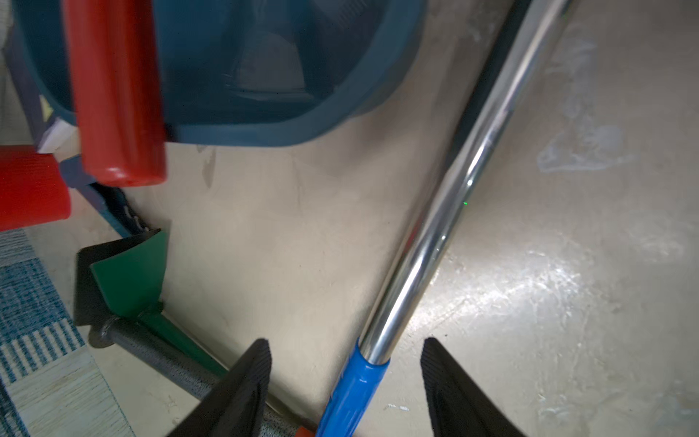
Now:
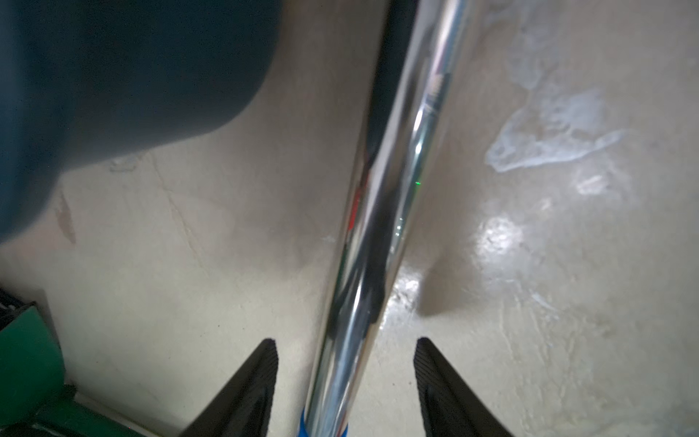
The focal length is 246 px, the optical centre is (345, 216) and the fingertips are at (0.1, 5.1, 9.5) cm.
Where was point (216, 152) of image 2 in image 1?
[339, 134]
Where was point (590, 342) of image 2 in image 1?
[602, 316]
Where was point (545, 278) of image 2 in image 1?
[570, 256]
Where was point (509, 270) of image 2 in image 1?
[542, 245]
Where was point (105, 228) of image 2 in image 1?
[236, 179]
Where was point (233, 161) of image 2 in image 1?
[349, 141]
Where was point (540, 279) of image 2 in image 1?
[566, 257]
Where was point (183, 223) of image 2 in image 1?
[298, 182]
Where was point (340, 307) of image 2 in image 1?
[399, 270]
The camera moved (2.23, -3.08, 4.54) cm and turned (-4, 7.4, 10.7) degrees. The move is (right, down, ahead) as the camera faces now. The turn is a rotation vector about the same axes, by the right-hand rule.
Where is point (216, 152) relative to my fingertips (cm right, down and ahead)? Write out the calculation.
In image 1: (339, 134)
Lens distortion: small
Without the rotation = (339, 134) rotated by (4, -7.4, -10.7) degrees = (289, 119)
Parallax in x = 289 − 216 = 73 px
Pixels from centre = 289 − 345 = -56 px
Depth = (focal length × move right − pixels from centre × move ahead) ÷ parallax = (246 × 2.23 − (-56) × 4.54) ÷ 73 = (548.58 − (-254.24)) ÷ 73 = 802.82 ÷ 73 = 11.0 cm
Right of the camera ≈ -5.8 cm
Down from the camera ≈ -2.7 cm
From the fingertips = (right, down, depth) − fingertips = (-5.8, -2.7, 11.0) − (0.1, 5.1, 9.5) = (-5.9, -7.8, 1.5) cm
Would closing now pinch that exact spot? no
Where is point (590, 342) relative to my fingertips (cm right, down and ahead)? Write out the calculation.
In image 1: (602, 316)
Lens distortion: small
Without the rotation = (602, 316) rotated by (4, -7.4, -10.7) degrees = (550, 247)
Parallax in y = 247 − 342 = -95 px
Pixels from centre = 247 − 216 = 31 px
Depth = (focal length × move down − pixels from centre × move ahead) ÷ parallax = (246 × (-3.08) − 31 × 4.54) ÷ (-95) = (-757.68 − 140.74) ÷ (-95) = -898.42 ÷ (-95) = 9.5 cm
Right of the camera ≈ 9.5 cm
Down from the camera ≈ 4.5 cm
From the fingertips = (right, down, depth) − fingertips = (9.5, 4.5, 9.5) − (0.1, 5.1, 9.5) = (9.4, -0.6, 0.0) cm
Would closing now pinch that exact spot? no
